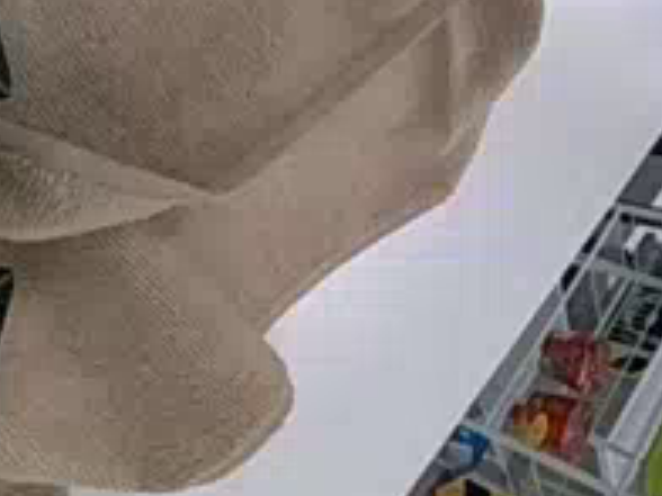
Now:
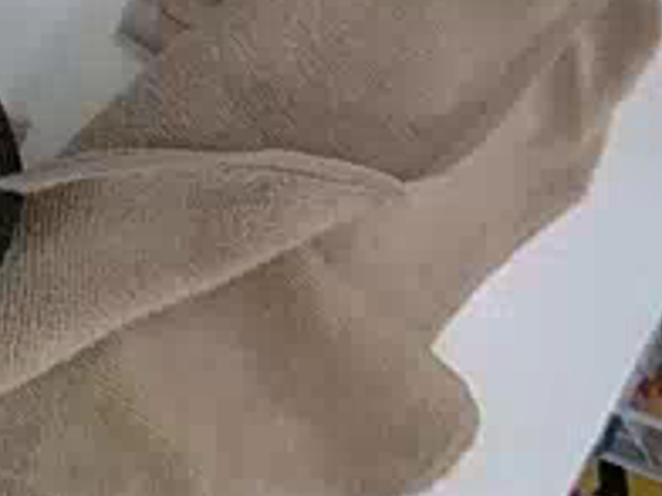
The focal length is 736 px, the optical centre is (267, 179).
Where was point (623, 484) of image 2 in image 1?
out of view
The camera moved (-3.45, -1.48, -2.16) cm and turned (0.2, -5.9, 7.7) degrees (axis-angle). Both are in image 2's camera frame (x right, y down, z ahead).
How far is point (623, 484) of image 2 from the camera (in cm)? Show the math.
Match in image 1: out of view, so can't triangulate
Estimated depth: about 201.4 cm
